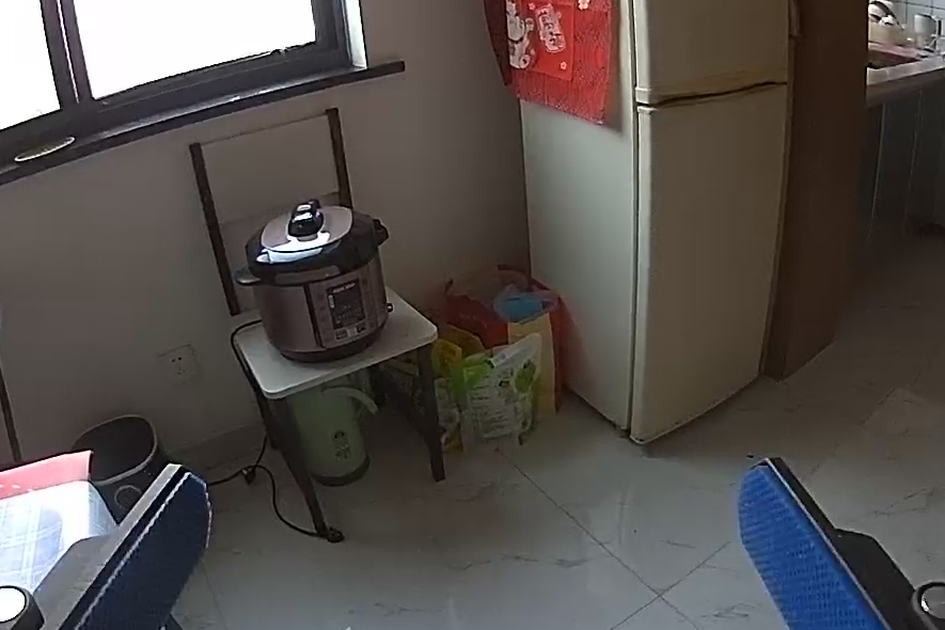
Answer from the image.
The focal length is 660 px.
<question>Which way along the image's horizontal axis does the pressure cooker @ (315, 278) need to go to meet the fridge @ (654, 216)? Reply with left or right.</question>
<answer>Right</answer>
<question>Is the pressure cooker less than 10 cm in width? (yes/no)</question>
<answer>No</answer>
